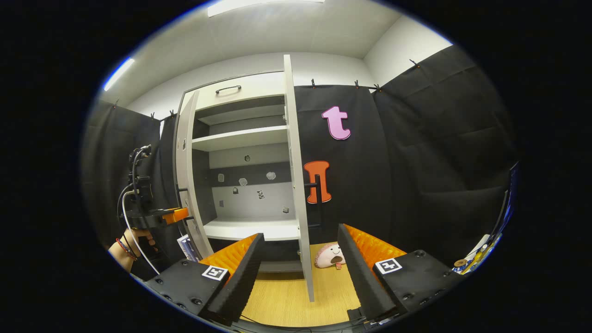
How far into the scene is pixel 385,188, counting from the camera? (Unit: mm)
roughly 692 mm
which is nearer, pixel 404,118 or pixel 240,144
pixel 240,144
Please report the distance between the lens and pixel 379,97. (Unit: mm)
roughly 698 mm
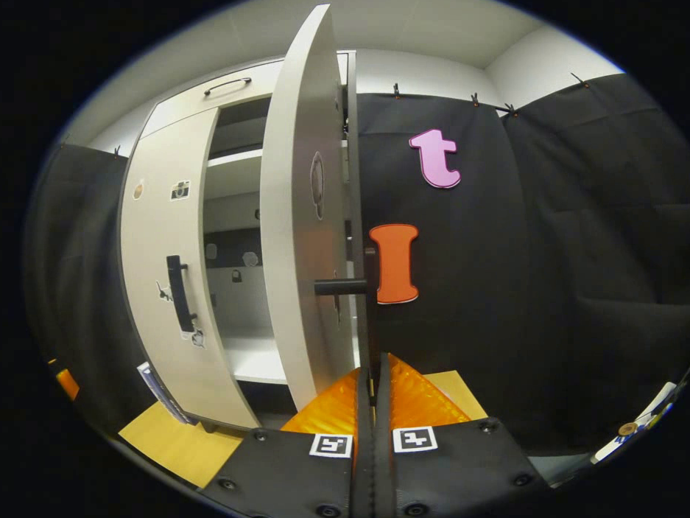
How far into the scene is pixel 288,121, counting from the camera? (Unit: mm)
roughly 87 mm
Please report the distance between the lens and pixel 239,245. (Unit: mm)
roughly 488 mm
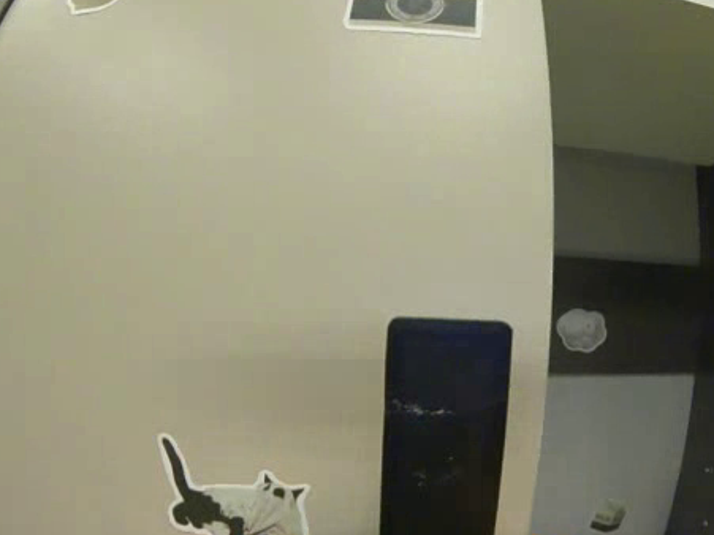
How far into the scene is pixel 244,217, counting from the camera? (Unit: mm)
roughly 152 mm
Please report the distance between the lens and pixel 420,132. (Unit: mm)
roughly 149 mm
